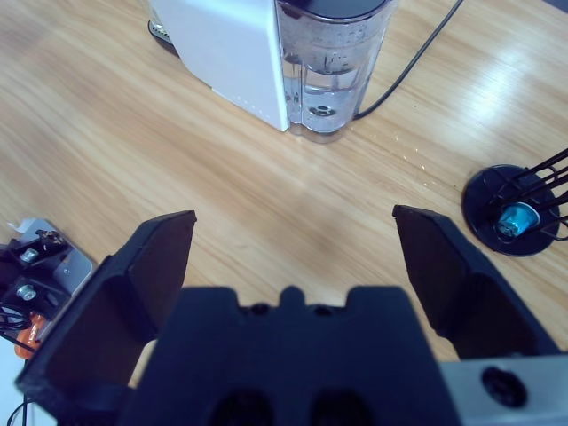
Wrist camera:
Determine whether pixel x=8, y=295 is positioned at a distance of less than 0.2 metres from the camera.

no

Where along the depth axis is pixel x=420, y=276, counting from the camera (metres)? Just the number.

0.099

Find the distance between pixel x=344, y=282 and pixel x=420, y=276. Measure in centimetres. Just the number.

20.8

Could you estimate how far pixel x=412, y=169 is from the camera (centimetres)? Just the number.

32.9

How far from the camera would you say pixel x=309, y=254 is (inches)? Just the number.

12.2

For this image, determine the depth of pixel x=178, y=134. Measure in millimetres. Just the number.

356

